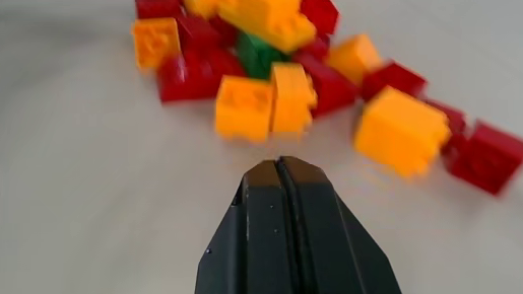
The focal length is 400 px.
### Quick check: the yellow brick near (246,99) wider than 4.7 centimetres?
no

### camera to the yellow brick near (246,99) distance pls
23.1 centimetres

### Where along the depth axis is the green block near (257,56), counting from the camera?
25.8 centimetres

